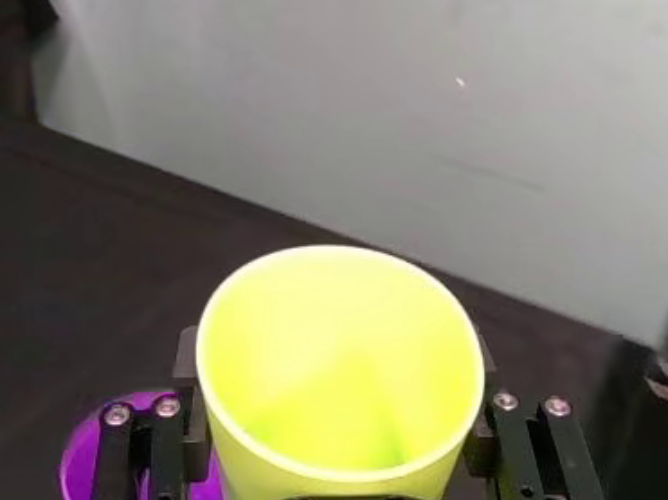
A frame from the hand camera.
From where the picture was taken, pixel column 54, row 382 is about 38.1 cm away.
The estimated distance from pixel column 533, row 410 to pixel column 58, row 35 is 99.7 cm.
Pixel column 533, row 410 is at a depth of 16.5 cm.
